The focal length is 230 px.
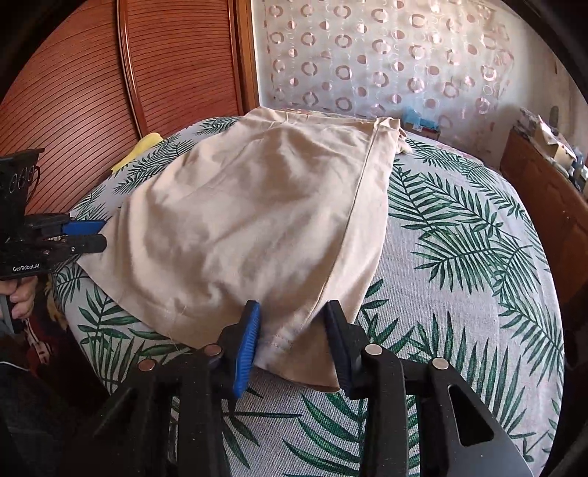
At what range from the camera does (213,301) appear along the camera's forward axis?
125mm

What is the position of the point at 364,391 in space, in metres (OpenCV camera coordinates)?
(0.024, 0.046, 0.062)

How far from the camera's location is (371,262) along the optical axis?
0.132 metres

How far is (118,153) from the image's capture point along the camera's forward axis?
679 mm

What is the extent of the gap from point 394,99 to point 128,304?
2.083m

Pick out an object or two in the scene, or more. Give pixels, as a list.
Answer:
- bed (459, 257)

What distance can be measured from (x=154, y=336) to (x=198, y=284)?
51 millimetres

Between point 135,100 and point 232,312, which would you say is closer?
point 232,312

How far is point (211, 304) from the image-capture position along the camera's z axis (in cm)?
12.4

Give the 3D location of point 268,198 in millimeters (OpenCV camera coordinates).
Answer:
(-18, -38, 166)

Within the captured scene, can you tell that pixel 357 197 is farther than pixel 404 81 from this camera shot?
No

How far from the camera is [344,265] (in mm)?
122

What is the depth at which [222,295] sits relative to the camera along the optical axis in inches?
4.89

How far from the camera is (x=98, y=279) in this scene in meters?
0.154

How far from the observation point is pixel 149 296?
13.4 centimetres

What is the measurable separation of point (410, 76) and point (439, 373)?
2056 mm

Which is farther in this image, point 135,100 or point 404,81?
point 404,81

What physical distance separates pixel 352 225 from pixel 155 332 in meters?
0.148
